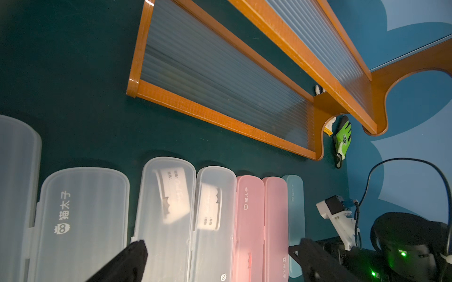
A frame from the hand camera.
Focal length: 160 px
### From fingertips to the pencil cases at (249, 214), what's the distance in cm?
From the end effector fingertips to the pencil cases at (249, 214) it is 21.5 centimeters.

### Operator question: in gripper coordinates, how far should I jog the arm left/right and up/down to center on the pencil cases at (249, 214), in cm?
The alignment correction needed for the pencil cases at (249, 214) in the gripper's own frame is 4.7 centimeters to the right and 14.8 centimeters down.

